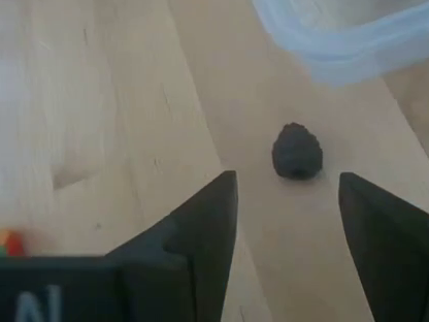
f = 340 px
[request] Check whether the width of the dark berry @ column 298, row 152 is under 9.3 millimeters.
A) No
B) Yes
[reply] A
